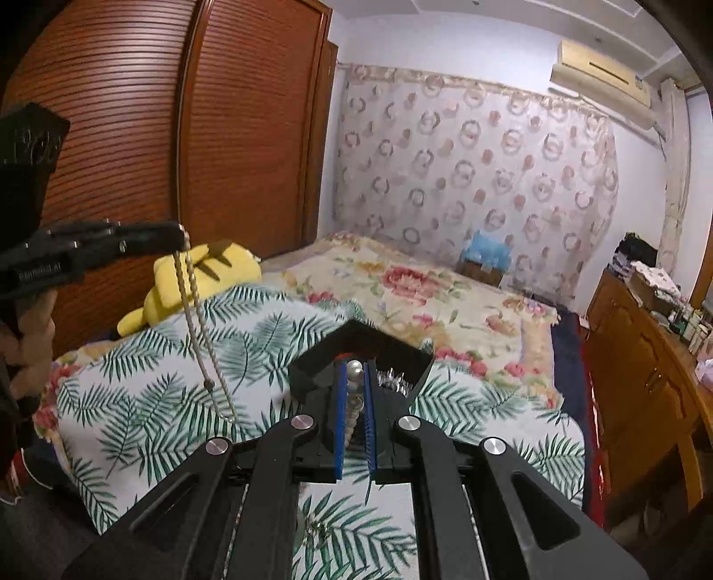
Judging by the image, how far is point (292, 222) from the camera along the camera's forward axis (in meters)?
1.38

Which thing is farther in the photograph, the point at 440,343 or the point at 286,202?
the point at 286,202

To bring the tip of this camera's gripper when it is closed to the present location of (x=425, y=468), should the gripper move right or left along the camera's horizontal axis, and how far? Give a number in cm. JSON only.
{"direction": "right", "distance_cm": 1.7}

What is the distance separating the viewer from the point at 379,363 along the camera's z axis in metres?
0.37

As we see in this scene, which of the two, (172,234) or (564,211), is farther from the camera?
(564,211)

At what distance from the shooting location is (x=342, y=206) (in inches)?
91.45

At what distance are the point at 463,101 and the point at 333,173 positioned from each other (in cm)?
126.1

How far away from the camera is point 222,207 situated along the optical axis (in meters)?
0.95

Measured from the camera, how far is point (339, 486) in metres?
0.23

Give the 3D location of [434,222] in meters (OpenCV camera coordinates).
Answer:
(0.616, -0.609, 2.014)

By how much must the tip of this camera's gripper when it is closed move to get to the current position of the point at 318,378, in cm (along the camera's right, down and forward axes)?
(-4.8, 6.3, 21.4)

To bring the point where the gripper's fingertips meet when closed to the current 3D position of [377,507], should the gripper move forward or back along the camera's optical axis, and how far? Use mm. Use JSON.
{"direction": "forward", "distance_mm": 79}

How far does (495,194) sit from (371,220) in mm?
1043

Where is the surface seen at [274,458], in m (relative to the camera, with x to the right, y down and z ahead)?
(-0.021, 0.042, 0.062)

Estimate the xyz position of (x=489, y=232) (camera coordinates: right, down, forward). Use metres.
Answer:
(1.015, -0.515, 1.853)

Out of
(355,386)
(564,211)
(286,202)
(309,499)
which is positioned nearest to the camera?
(355,386)

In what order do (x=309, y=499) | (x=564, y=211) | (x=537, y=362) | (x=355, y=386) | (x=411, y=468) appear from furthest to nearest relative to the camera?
(x=564, y=211)
(x=537, y=362)
(x=309, y=499)
(x=355, y=386)
(x=411, y=468)

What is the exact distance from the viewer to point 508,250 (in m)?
1.79

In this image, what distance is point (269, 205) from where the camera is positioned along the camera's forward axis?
119.3 cm

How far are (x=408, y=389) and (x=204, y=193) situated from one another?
956 millimetres

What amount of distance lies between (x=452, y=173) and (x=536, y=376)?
1585 millimetres

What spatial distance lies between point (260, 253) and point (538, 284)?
1905 mm

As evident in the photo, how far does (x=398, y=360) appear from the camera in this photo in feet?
1.16

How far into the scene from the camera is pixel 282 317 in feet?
1.49

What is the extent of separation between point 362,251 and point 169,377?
123.4 cm

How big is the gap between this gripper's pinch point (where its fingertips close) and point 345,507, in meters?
0.17
